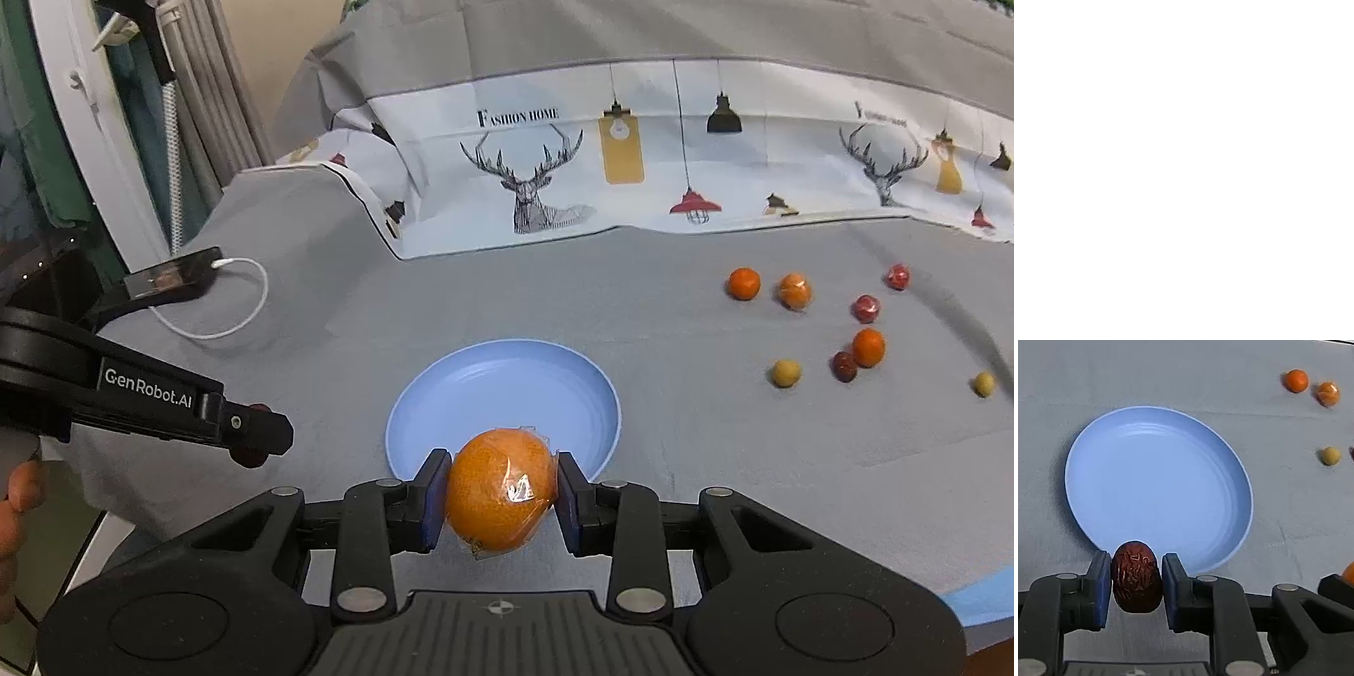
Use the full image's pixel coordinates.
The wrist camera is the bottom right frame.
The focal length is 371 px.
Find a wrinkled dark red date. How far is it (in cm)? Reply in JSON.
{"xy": [1135, 577], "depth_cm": 12.8}
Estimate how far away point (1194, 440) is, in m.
0.423
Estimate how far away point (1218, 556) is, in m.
0.350
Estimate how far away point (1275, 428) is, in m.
0.485
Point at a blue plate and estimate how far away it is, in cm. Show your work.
Position in the image: (1159, 477)
Edges: (1065, 463), (1253, 507)
Size in the image = sqrt((1253 - 1065)^2 + (507 - 463)^2) = 193 px
Physical size ≈ 20.0 cm
Depth = focal length * physical size / size in the image = 371 * 20.0 / 193 = 38.4 cm
